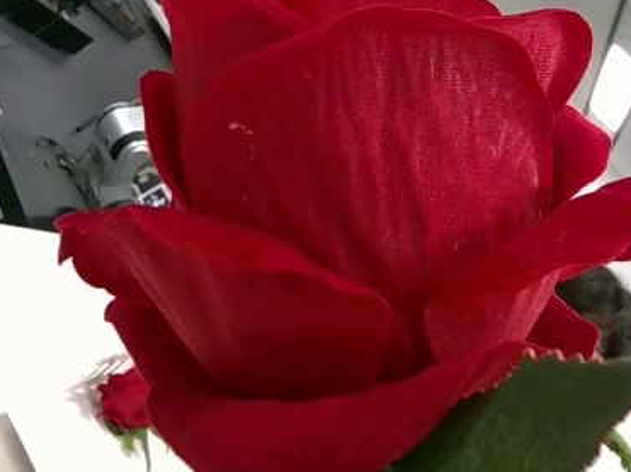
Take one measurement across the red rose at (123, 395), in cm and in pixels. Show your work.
Actual size: about 5.7 cm
Edges: (122, 374), (125, 430)
Size in the image = sqrt((125 - 122)^2 + (430 - 374)^2) = 56 px
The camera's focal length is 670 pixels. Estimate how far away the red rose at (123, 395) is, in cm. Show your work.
Distance = focal length * actual size / size in the image = 670 * 5.7 / 56 = 68.2 cm
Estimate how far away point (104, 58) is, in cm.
439.4
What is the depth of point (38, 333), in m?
0.69
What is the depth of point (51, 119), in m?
3.04
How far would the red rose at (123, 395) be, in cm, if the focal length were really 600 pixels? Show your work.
Distance = focal length * actual size / size in the image = 600 * 5.7 / 56 = 61.1 cm
